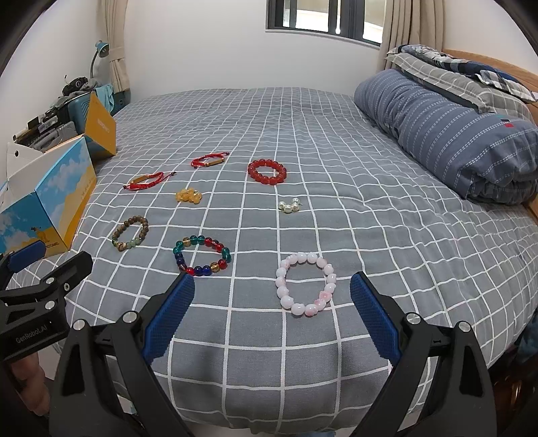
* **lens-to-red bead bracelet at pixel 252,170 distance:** 0.360 m
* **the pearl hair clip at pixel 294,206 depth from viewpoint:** 0.291 m
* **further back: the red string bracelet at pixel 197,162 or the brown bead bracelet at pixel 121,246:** the red string bracelet
